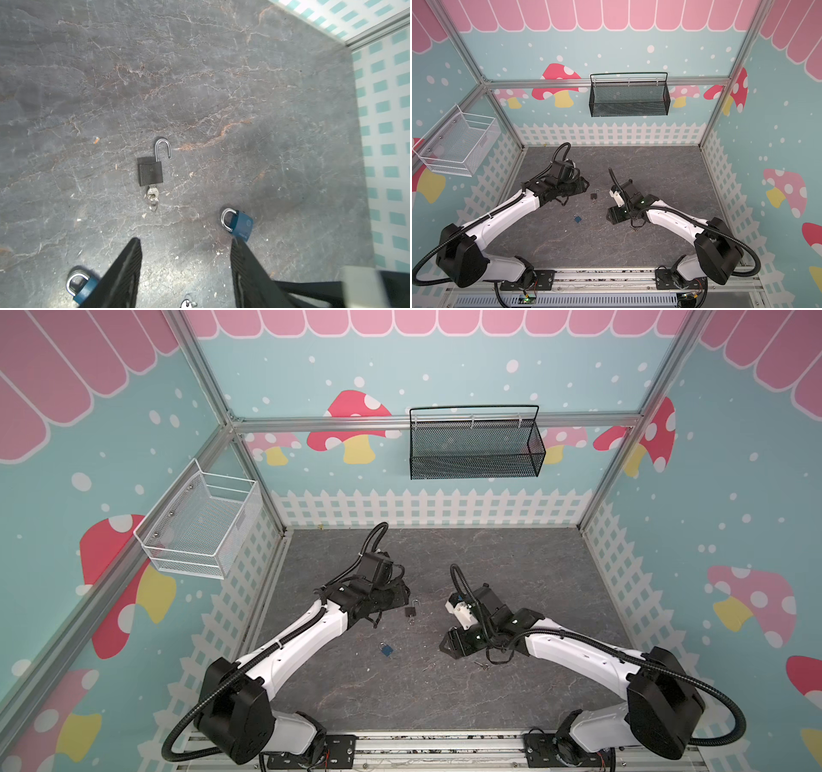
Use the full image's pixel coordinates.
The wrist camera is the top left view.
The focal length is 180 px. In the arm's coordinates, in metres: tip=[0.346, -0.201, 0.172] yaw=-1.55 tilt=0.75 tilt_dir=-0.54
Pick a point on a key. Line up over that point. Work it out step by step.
Key: pixel (152, 196)
Where the gripper would land: (128, 205)
Gap right in the image: about 0.030 m
Gap up in the image: about 0.009 m
Image right, in the arm's axes = (cos(yaw), sin(yaw)) = (cos(-1.55), sin(-1.55)) = (0.021, -1.000)
Image up, in the arm's axes = (-sin(yaw), cos(yaw)) = (1.000, 0.021)
Move = gap right * image right + gap up * image up = 0.030 * (0.021, -1.000) + 0.009 * (1.000, 0.021) = (0.010, -0.030) m
New position = tip + move = (0.346, -0.201) + (0.010, -0.030) = (0.356, -0.231) m
Distance to move = sqrt(0.010^2 + (-0.030)^2) = 0.032 m
Lined up to begin with (within 0.02 m)? 0.032 >= 0.02, so no
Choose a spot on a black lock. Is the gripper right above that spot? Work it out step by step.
Black lock: pixel (150, 172)
Where the gripper would land: (128, 205)
Gap right in the image: about 0.024 m
Gap up in the image: about 0.039 m
Image right, in the arm's axes = (cos(yaw), sin(yaw)) = (cos(-1.55), sin(-1.55)) = (0.021, -1.000)
Image up, in the arm's axes = (-sin(yaw), cos(yaw)) = (1.000, 0.021)
Move = gap right * image right + gap up * image up = 0.024 * (0.021, -1.000) + 0.039 * (1.000, 0.021) = (0.040, -0.023) m
New position = tip + move = (0.346, -0.201) + (0.040, -0.023) = (0.386, -0.224) m
Distance to move = sqrt(0.040^2 + (-0.023)^2) = 0.046 m
Lined up (within 0.02 m)? 0.046 >= 0.02, so no
